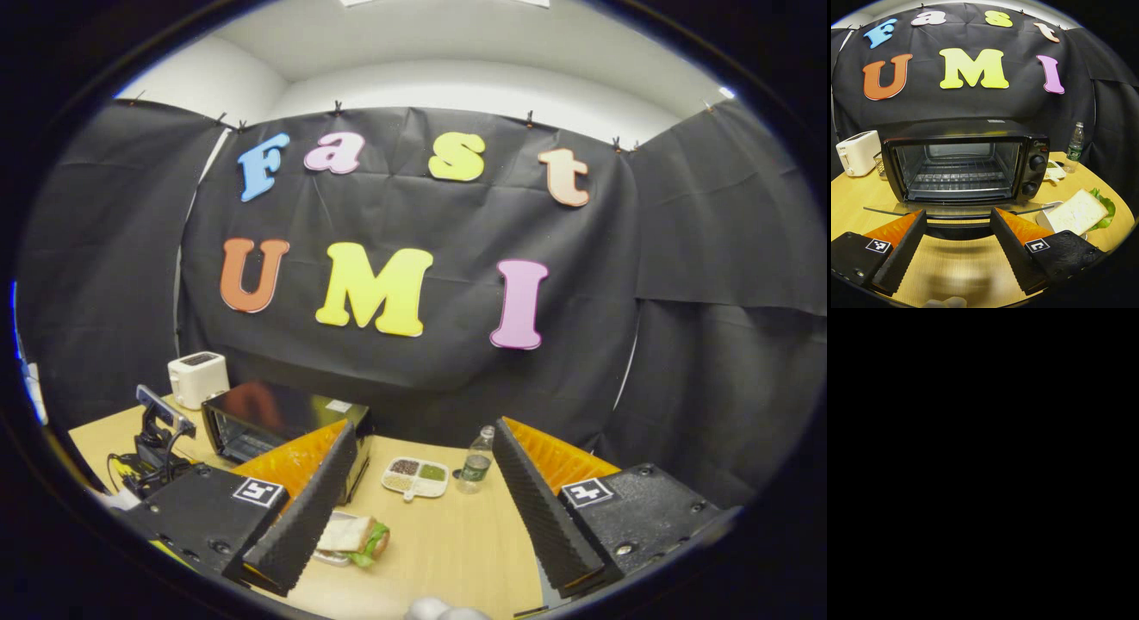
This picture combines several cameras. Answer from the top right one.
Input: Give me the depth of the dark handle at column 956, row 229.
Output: I'd say 12.7cm.
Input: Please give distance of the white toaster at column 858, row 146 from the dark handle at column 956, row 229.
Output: Roughly 46.4cm in a straight line.
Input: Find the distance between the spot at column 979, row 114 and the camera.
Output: Close to 59.2cm.
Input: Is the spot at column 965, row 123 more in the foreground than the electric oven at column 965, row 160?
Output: Yes.
